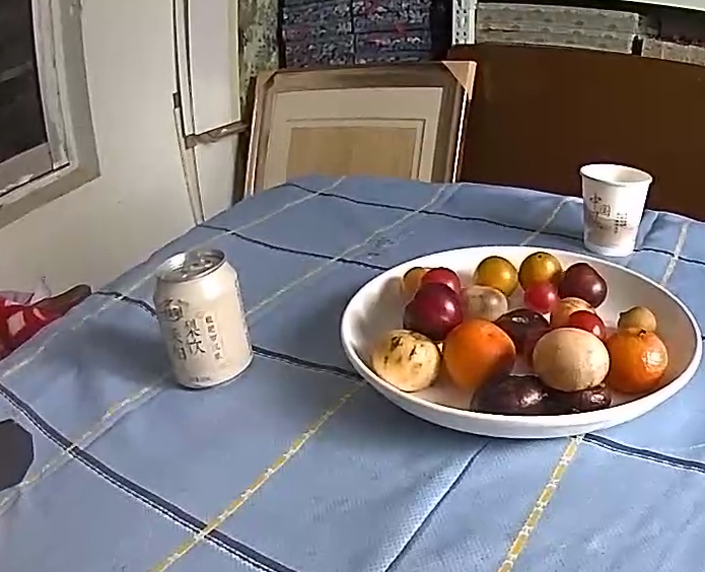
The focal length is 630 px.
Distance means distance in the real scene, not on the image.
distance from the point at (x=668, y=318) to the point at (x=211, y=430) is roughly 34.6 centimeters
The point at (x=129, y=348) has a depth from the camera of 53.3 centimeters.
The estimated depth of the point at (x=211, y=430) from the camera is 41.5 centimeters.
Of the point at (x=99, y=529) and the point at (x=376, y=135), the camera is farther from the point at (x=376, y=135).
